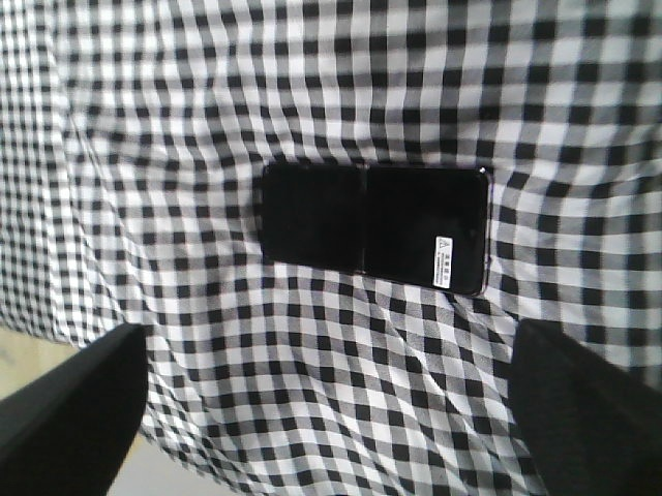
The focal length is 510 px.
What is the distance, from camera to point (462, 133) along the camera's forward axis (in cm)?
28.6

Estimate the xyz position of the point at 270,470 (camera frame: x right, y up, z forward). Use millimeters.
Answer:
(-45, -177, 379)

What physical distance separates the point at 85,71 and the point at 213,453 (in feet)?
1.032

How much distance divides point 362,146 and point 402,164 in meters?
0.028

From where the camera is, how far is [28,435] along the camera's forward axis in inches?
2.71

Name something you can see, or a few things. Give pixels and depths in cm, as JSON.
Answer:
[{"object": "white barcode sticker", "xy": [442, 259], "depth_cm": 30.6}]

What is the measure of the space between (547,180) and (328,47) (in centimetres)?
14.4

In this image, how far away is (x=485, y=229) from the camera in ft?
0.954

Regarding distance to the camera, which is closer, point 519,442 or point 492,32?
point 492,32

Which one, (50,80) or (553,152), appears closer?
(553,152)

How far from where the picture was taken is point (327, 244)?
34.8 centimetres

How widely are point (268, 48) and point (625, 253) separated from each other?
0.234 meters

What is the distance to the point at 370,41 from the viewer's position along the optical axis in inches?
11.34

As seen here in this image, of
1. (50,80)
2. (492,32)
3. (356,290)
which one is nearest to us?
(492,32)

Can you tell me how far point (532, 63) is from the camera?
0.842ft

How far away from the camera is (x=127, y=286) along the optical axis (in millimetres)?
403

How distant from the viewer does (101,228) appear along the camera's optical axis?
0.410m

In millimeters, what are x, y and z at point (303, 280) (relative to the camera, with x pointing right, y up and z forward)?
(-20, -36, 362)
